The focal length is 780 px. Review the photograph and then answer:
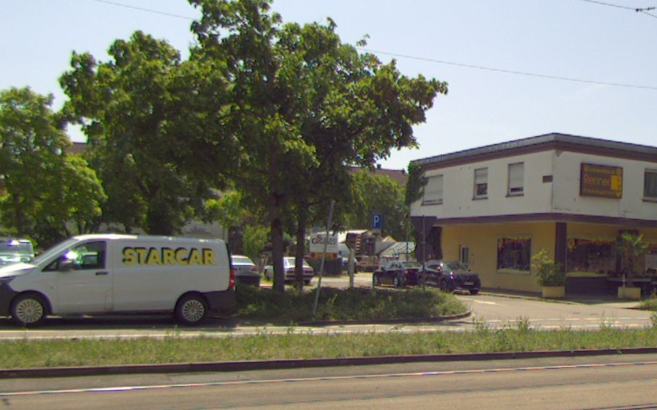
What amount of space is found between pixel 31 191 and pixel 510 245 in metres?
24.0

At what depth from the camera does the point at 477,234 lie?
42.8 meters

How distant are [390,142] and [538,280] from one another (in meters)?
12.1

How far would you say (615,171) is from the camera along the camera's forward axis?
114ft

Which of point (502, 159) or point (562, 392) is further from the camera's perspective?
point (502, 159)

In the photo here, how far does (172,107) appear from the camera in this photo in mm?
21176

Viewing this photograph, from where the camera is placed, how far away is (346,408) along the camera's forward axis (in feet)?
26.7

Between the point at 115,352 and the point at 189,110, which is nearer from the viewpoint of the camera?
the point at 115,352

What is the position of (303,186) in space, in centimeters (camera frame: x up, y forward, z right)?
(49, 2341, -63)

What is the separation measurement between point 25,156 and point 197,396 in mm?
36307

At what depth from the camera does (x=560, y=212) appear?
111ft

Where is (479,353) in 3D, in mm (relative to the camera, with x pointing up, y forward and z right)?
(-2220, 11893, 2326)

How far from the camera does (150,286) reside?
18071mm

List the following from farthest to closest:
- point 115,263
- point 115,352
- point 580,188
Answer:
point 580,188
point 115,263
point 115,352

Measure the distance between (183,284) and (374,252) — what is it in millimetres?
51265

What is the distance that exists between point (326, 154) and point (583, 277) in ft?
58.6

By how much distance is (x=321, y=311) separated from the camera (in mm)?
19918

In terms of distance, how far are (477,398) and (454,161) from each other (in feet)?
110

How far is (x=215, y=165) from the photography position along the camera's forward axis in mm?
22484

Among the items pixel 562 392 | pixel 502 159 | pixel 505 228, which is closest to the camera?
pixel 562 392

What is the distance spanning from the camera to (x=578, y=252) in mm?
45180

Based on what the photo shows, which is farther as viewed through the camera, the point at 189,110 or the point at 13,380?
the point at 189,110

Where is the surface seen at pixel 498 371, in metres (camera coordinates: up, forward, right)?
(-2.25, 10.73, 2.38)
